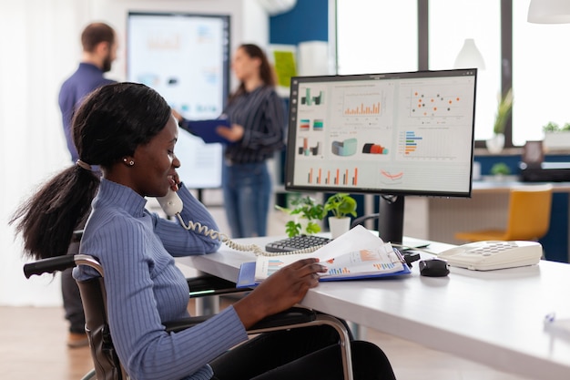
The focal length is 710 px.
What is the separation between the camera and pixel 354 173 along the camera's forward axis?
202 centimetres

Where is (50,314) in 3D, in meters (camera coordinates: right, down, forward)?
(-1.36, 0.72, 4.14)

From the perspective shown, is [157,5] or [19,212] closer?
[19,212]

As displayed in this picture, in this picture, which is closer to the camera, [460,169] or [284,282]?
[284,282]

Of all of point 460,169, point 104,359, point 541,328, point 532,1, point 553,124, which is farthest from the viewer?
point 553,124

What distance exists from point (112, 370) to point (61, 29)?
3452 millimetres

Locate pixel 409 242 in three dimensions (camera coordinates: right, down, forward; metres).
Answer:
(0.35, 0.15, 2.01)

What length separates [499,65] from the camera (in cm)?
545

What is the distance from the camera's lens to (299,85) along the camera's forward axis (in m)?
2.12

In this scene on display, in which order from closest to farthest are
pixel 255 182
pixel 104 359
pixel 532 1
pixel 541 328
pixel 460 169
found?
pixel 541 328
pixel 104 359
pixel 460 169
pixel 532 1
pixel 255 182

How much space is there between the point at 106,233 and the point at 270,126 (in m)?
2.73

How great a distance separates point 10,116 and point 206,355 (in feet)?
11.6

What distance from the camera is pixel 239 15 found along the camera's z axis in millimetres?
4406

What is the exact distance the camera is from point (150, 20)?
4.22 meters

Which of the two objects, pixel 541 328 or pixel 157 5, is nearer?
pixel 541 328

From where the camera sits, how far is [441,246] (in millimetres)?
1942

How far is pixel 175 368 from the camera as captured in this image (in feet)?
4.05

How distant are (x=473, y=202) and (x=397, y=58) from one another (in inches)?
51.0

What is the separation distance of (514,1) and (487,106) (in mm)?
806

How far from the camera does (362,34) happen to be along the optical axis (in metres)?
5.69

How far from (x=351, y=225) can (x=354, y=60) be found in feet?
12.0

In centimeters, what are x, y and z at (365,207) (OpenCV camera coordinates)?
(57, 12, 502)

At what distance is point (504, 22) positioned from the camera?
5414 mm
